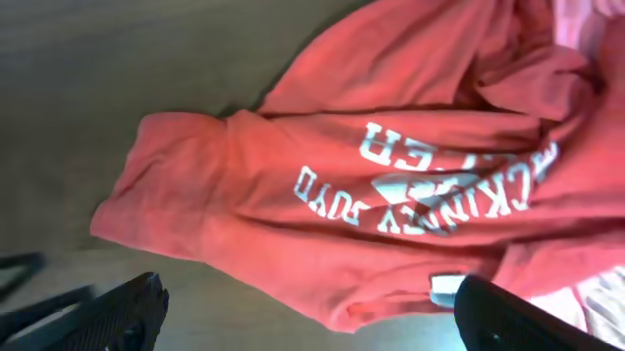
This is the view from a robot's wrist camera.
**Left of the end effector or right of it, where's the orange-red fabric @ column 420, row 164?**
Right.

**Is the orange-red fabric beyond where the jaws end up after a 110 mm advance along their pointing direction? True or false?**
True.

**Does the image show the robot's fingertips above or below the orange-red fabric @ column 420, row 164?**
Below.

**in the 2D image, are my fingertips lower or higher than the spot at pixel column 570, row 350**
Higher.

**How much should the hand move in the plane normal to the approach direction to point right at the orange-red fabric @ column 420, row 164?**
113 mm to the right, 55 mm down.

